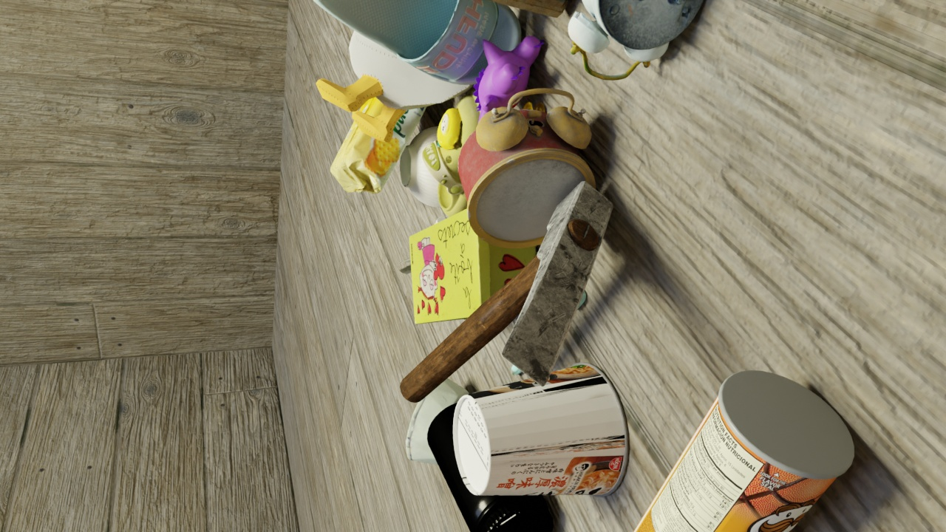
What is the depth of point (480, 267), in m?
0.762
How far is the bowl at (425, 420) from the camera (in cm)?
88.1
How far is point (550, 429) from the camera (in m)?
0.553
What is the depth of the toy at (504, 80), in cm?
71.0
